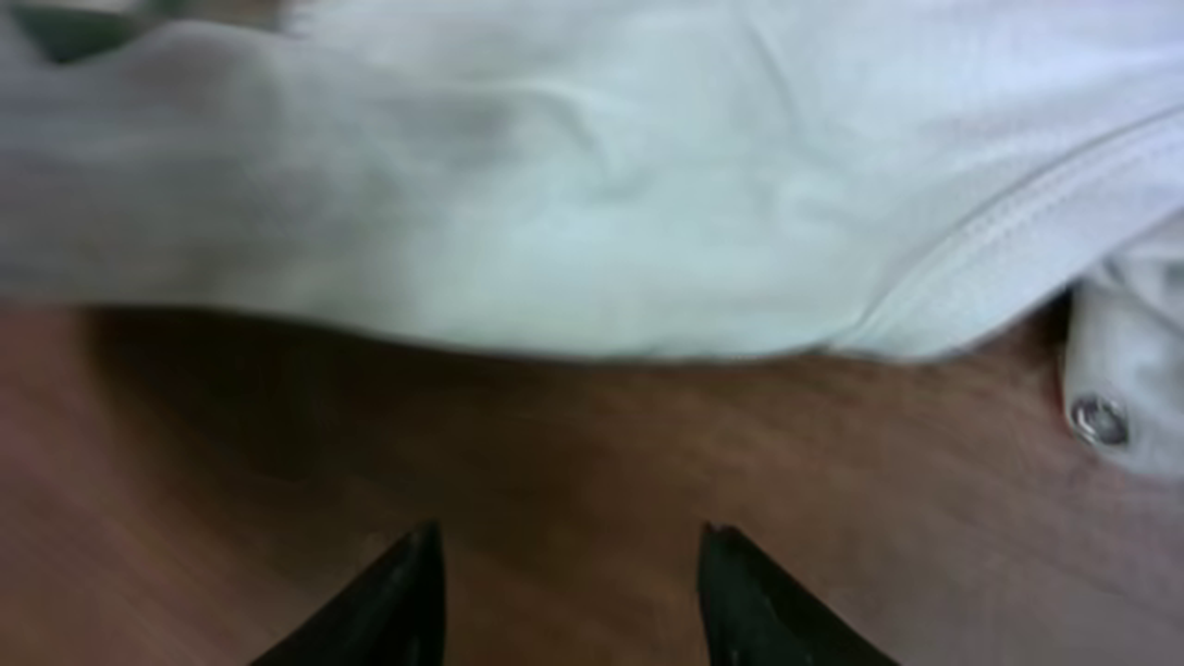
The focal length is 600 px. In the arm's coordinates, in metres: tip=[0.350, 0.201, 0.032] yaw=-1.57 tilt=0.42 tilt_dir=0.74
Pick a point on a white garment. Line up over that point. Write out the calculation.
White garment: pixel (672, 178)
Spot straight below the gripper: (643, 462)
Gap right in the image ≈ 0.007 m
Gap up in the image ≈ 0.062 m
Image right, in the arm's axes = (cos(yaw), sin(yaw)) = (cos(-1.57), sin(-1.57)) = (0.001, -1.000)
Image up, in the arm's axes = (-sin(yaw), cos(yaw)) = (1.000, 0.001)
Move = gap right × image right + gap up × image up = 0.007 × (0.001, -1.000) + 0.062 × (1.000, 0.001) = (0.062, -0.007) m
New position = tip + move = (0.350, 0.201) + (0.062, -0.007) = (0.412, 0.194) m
Distance to move = √(0.062² + (-0.007)²) = 0.062 m
Lined up before the move (within 0.02 m)? 0.062 ≥ 0.02, so no
